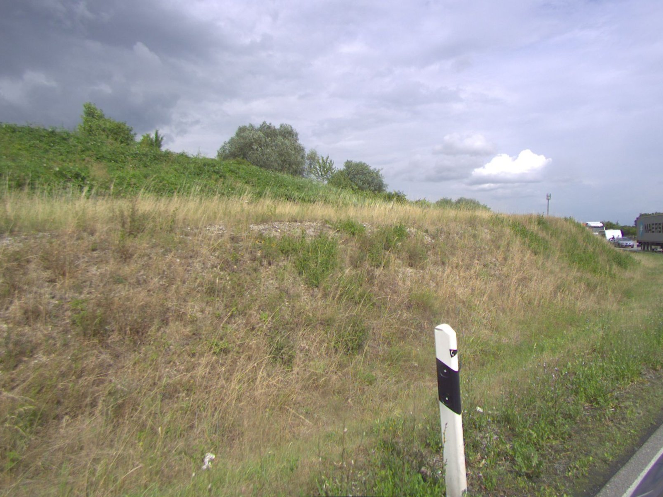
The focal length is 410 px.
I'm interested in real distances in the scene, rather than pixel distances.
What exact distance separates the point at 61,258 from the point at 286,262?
325 cm

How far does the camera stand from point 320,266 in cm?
740

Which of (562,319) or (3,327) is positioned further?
(562,319)

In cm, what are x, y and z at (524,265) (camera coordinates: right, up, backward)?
(604, -50, -1255)

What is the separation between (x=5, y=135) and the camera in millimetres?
17245

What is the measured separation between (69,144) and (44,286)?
16.2 m

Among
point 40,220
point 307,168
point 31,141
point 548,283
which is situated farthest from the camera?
point 307,168

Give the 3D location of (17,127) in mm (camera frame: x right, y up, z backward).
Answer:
(-13369, 4968, -18173)

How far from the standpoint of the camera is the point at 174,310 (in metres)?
5.50

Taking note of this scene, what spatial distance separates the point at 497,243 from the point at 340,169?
2136 inches

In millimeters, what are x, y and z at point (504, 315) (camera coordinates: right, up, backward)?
(3705, -1379, -8667)

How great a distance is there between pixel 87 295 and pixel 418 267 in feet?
20.5

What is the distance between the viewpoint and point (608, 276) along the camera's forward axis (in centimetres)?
1410

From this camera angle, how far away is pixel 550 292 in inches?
430

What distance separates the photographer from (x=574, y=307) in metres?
10.5

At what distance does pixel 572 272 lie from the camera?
13661mm

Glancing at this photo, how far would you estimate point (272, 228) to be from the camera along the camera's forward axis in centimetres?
837

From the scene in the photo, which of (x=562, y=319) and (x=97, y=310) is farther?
(x=562, y=319)

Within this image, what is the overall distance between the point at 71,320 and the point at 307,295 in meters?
3.19

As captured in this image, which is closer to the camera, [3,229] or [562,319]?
[3,229]

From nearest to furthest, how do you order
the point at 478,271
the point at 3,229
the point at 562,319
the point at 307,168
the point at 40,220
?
the point at 3,229 < the point at 40,220 < the point at 562,319 < the point at 478,271 < the point at 307,168

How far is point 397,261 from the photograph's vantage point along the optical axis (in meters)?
8.87

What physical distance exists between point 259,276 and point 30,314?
295cm
